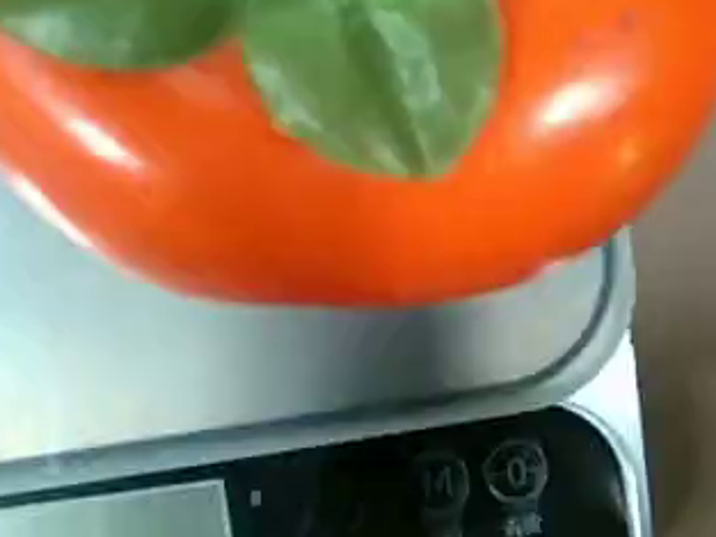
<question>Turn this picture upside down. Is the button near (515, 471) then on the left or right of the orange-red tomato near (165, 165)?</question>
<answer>left</answer>
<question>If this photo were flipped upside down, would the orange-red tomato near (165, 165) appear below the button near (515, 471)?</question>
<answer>yes</answer>
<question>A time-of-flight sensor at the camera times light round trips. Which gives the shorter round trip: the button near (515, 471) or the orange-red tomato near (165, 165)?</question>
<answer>the orange-red tomato</answer>
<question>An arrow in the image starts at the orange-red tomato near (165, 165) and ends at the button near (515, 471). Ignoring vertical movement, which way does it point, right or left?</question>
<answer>right</answer>
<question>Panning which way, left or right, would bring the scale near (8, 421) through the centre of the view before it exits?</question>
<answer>left</answer>
